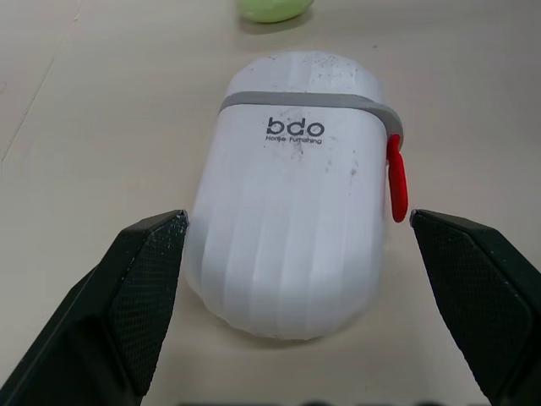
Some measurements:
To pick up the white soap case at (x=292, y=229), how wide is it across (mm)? Something like 60 mm.
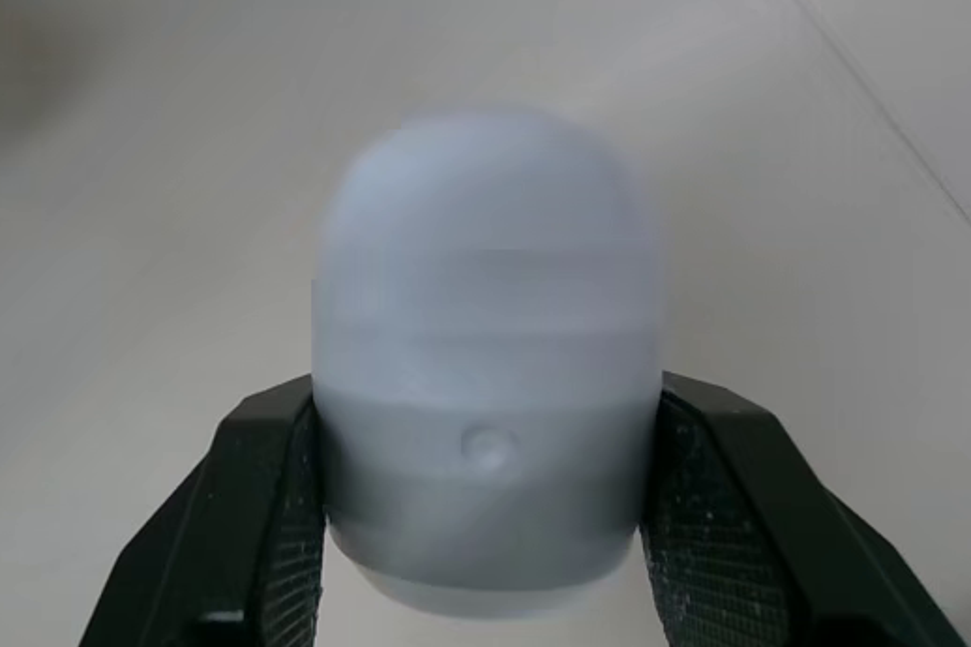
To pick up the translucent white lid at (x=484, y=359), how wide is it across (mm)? Something like 39 mm.
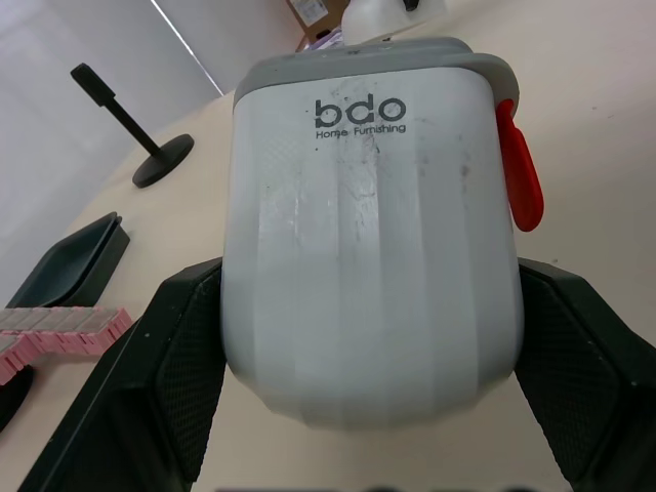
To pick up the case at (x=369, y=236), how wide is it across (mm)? Something like 58 mm.
